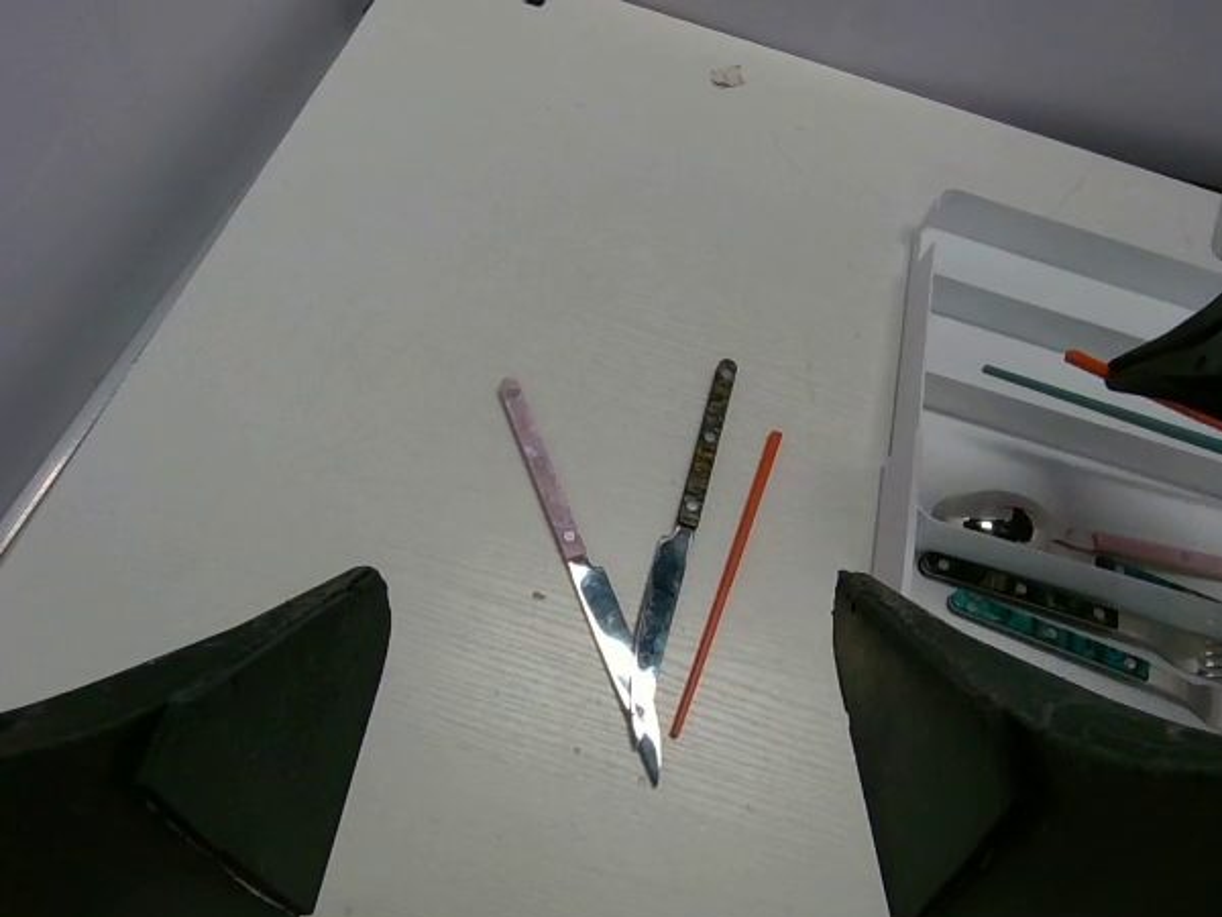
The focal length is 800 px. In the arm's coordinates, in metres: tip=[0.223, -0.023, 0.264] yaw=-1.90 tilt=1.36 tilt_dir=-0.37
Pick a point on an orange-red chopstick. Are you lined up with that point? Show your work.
Orange-red chopstick: at (776, 437)
Going straight down, the gripper lands at: (527, 774)
Offset right in the picture ≈ 0.134 m
Offset up in the picture ≈ 0.194 m
Picture right, in the arm's axes = (cos(yaw), sin(yaw)) = (cos(-1.90), sin(-1.90)) = (-0.323, -0.946)
Picture up, in the arm's axes = (-sin(yaw), cos(yaw)) = (0.946, -0.323)
Move = offset right * picture right + offset up * picture up = 0.134 * (-0.323, -0.946) + 0.194 * (0.946, -0.323) = (0.140, -0.189) m
New position = tip + move = (0.223, -0.023) + (0.140, -0.189) = (0.363, -0.212) m
Length of the move = sqrt(0.140^2 + (-0.189)^2) = 0.235 m
Lined up (within 0.02 m)? 0.235 >= 0.02, so no
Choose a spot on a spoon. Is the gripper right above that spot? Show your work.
Spoon: at (1011, 518)
Going straight down, the gripper lands at: (527, 774)
Offset right in the picture ≈ 0.267 m
Offset up in the picture ≈ 0.146 m
Picture right, in the arm's axes = (cos(yaw), sin(yaw)) = (cos(-1.90), sin(-1.90)) = (-0.323, -0.946)
Picture up, in the arm's axes = (-sin(yaw), cos(yaw)) = (0.946, -0.323)
Move = offset right * picture right + offset up * picture up = 0.267 * (-0.323, -0.946) + 0.146 * (0.946, -0.323) = (0.052, -0.300) m
New position = tip + move = (0.223, -0.023) + (0.052, -0.300) = (0.275, -0.323) m
Length of the move = sqrt(0.052^2 + (-0.300)^2) = 0.304 m
Lined up (within 0.02 m)? 0.304 >= 0.02, so no
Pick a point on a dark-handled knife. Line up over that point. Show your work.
Dark-handled knife: at (673, 551)
Going straight down, the gripper lands at: (527, 774)
Offset right in the picture ≈ 0.070 m
Offset up in the picture ≈ 0.117 m
Picture right, in the arm's axes = (cos(yaw), sin(yaw)) = (cos(-1.90), sin(-1.90)) = (-0.323, -0.946)
Picture up, in the arm's axes = (-sin(yaw), cos(yaw)) = (0.946, -0.323)
Move = offset right * picture right + offset up * picture up = 0.070 * (-0.323, -0.946) + 0.117 * (0.946, -0.323) = (0.088, -0.104) m
New position = tip + move = (0.223, -0.023) + (0.088, -0.104) = (0.311, -0.127) m
Length of the move = sqrt(0.088^2 + (-0.104)^2) = 0.136 m
Lined up before moving (within 0.02 m)? 0.136 >= 0.02, so no
